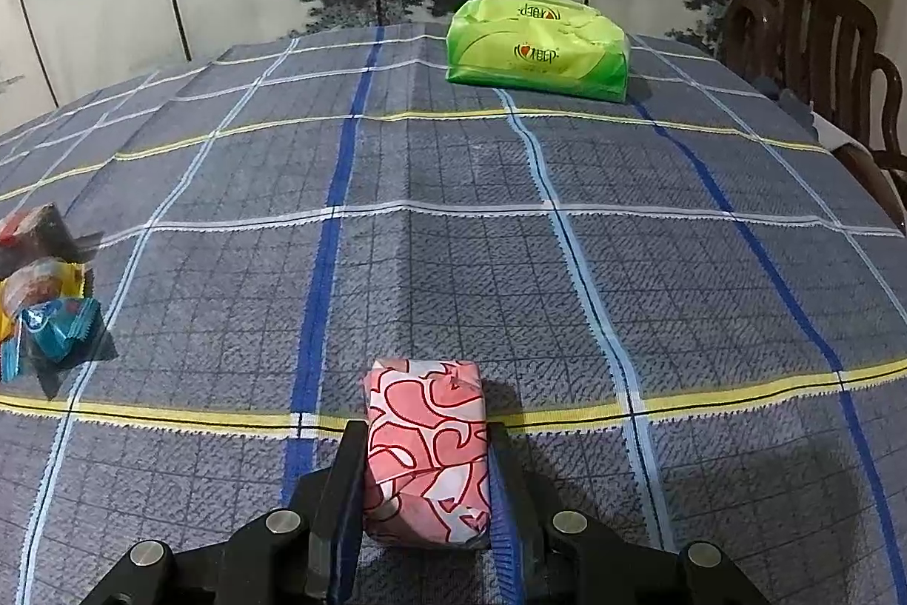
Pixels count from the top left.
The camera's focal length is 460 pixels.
[INFO] range the pink patterned packet at pixel (x=427, y=415) to the green tissue pack at pixel (x=530, y=41): 280 mm
[INFO] viewer distance to the green tissue pack: 272 mm
[INFO] the pink patterned packet grip opening: 28 mm
[INFO] camera range to the pink patterned packet: 111 mm
